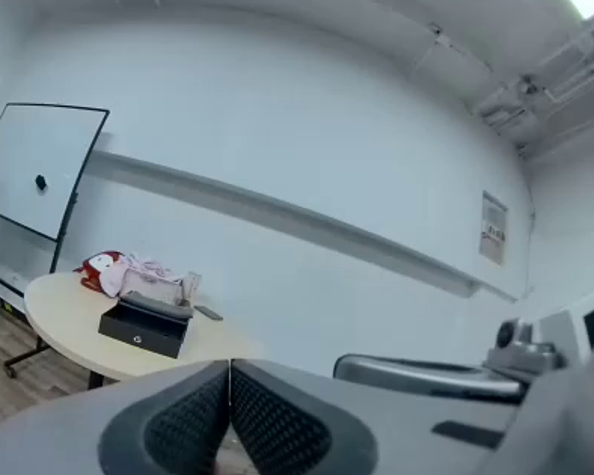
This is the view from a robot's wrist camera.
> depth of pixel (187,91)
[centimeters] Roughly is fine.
About 125 cm
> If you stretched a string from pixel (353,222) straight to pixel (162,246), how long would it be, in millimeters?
About 1189 mm
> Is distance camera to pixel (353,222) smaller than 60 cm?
No
